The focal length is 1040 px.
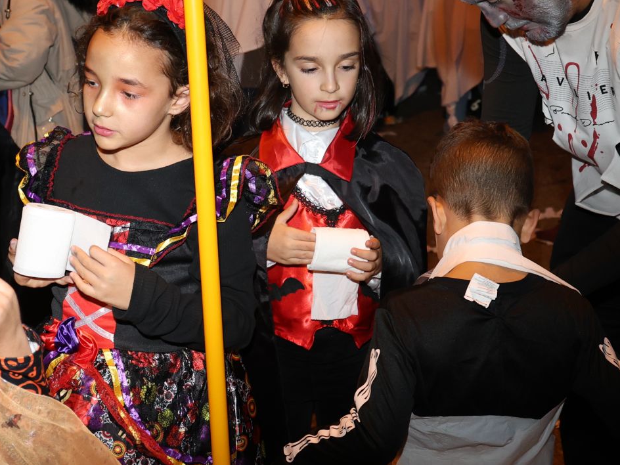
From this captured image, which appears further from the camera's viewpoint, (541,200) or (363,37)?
(541,200)

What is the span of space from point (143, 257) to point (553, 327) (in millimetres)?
958

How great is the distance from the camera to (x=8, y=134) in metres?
4.70

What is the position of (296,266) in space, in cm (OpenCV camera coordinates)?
(-4, 9, 296)

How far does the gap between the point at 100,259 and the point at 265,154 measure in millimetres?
1029

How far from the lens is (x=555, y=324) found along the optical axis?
2.45 m

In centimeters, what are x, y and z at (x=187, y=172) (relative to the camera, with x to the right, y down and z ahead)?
(-30, -15, 256)

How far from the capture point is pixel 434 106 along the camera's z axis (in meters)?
10.7

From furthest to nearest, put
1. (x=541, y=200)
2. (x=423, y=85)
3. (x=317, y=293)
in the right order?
(x=423, y=85) → (x=541, y=200) → (x=317, y=293)

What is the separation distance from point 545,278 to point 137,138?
3.34ft

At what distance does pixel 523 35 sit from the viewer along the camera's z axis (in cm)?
295

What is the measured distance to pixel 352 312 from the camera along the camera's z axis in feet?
9.96

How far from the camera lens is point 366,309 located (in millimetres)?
3050

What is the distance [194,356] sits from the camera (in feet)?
8.27

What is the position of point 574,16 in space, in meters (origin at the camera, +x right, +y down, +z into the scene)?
(0.70, -0.57, 2.82)

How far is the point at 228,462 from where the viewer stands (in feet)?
6.31

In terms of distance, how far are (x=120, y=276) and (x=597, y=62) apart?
4.73ft

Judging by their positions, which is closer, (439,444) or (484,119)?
(439,444)

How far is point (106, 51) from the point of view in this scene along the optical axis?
97.2 inches

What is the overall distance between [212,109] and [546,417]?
111 cm

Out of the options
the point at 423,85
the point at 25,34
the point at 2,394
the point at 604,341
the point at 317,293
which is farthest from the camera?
the point at 423,85

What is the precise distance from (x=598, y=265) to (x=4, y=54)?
9.54 feet

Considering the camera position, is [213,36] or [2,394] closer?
[2,394]
